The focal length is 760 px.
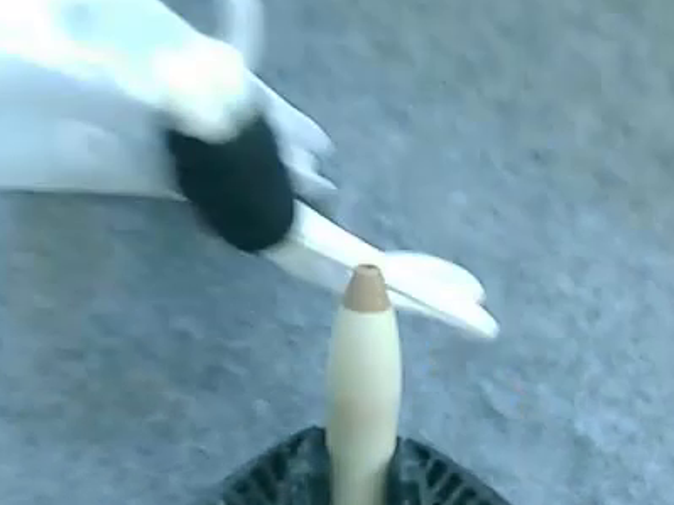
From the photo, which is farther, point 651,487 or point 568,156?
point 568,156

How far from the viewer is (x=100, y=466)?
274mm

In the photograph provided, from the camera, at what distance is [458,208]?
274 millimetres

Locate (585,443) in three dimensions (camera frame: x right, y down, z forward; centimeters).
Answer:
(8.3, 6.4, 24.5)

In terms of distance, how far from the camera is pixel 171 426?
27.3 centimetres

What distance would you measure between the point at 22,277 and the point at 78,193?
38 mm

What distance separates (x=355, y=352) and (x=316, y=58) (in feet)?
0.658

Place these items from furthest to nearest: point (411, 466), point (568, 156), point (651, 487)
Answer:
point (568, 156)
point (651, 487)
point (411, 466)

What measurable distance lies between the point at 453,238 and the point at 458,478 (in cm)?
16.4

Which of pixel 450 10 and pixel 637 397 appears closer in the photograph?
pixel 637 397

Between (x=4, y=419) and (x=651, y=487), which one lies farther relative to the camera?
(x=4, y=419)

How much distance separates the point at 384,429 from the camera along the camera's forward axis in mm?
122

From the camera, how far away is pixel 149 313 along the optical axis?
0.935ft

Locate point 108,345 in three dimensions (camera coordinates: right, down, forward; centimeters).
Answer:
(-8.3, 3.4, 28.5)

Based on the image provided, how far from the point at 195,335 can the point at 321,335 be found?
0.047 meters

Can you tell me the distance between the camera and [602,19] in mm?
282

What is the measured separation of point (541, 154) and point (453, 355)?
80 mm

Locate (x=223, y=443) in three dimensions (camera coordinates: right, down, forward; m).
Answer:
(-0.040, 0.067, 0.267)

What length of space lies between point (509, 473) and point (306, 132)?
0.144 metres

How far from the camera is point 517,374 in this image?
0.835ft

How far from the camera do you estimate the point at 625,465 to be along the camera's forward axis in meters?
0.241

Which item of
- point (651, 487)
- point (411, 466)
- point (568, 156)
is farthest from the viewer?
point (568, 156)

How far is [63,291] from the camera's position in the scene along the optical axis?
293 mm
